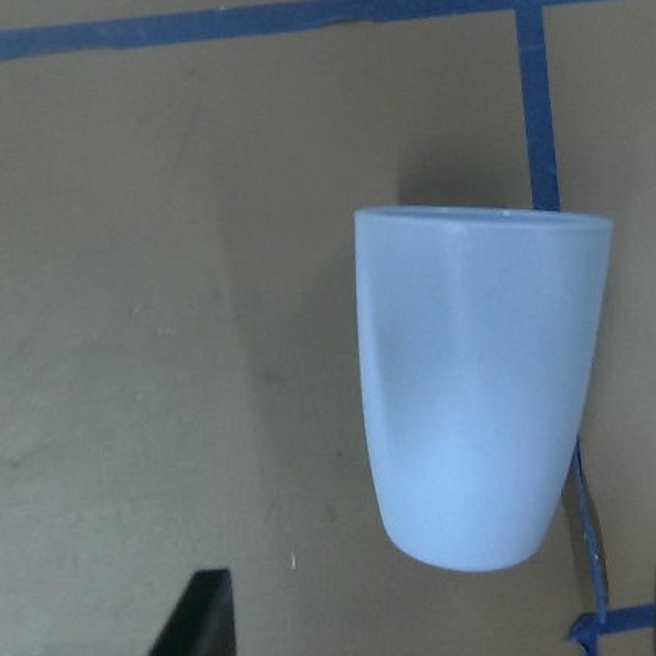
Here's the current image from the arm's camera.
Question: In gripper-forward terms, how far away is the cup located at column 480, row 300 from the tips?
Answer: Roughly 3.6 centimeters.

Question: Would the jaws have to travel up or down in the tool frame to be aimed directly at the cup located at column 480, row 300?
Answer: Up.

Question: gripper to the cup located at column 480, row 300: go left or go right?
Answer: Right.

